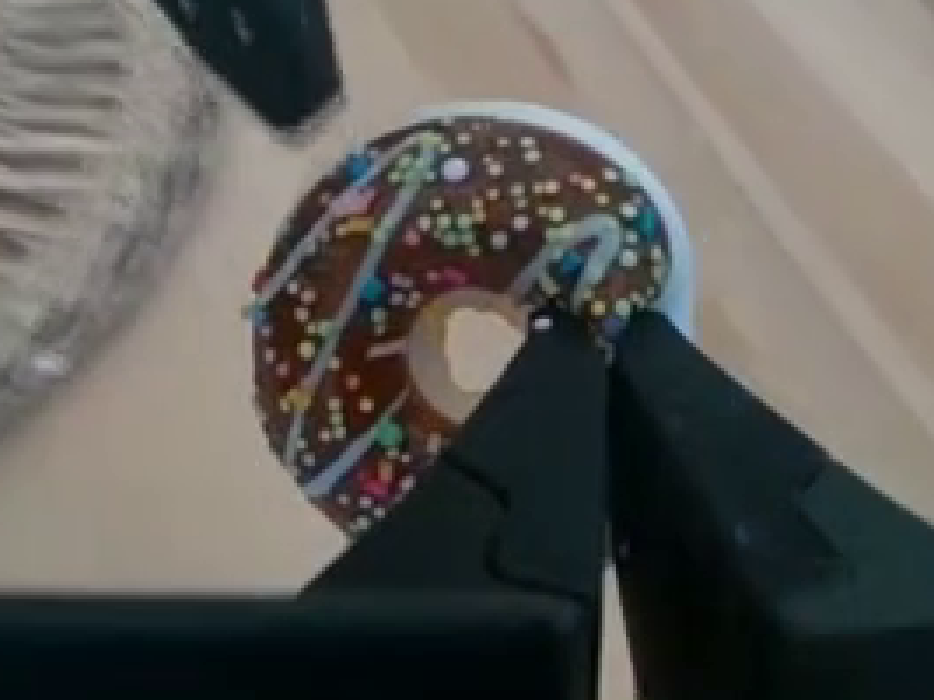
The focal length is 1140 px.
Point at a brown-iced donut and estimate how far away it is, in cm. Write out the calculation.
Location: (473, 204)
Edge pixels: (263, 414), (604, 152)
Size in the image = sqrt((604 - 263)**2 + (414 - 152)**2) = 430 px
Real size ~ 4.5 cm
Depth = focal length * real size / size in the image = 1140 * 4.5 / 430 = 11.9 cm
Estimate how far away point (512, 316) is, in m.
0.111
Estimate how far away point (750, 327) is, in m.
0.329
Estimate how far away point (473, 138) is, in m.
0.115
